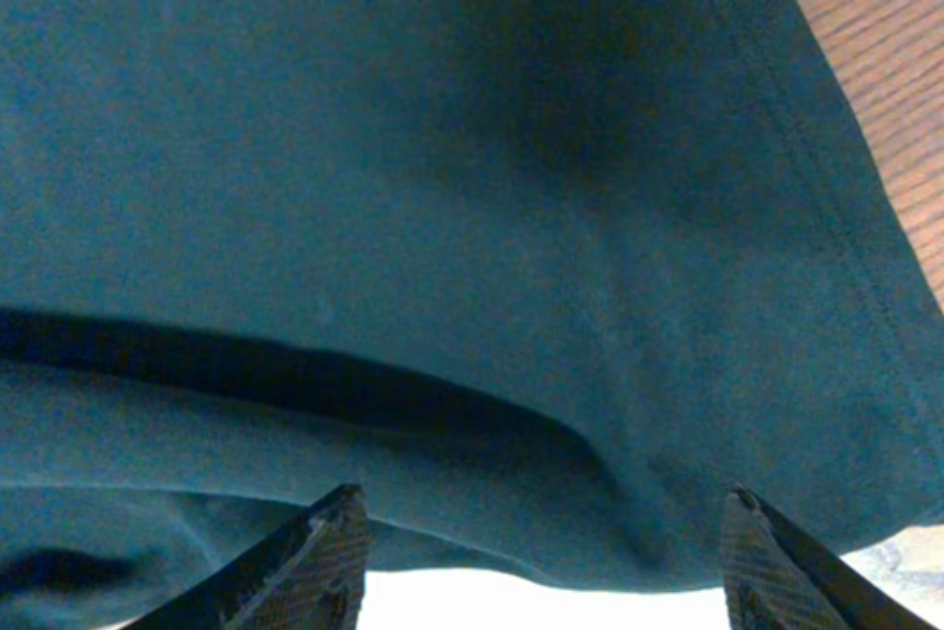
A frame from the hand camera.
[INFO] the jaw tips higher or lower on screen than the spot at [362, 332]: lower
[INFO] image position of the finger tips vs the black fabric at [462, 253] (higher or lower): lower
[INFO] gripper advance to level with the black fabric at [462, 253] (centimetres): 10.1
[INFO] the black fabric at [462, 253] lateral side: left
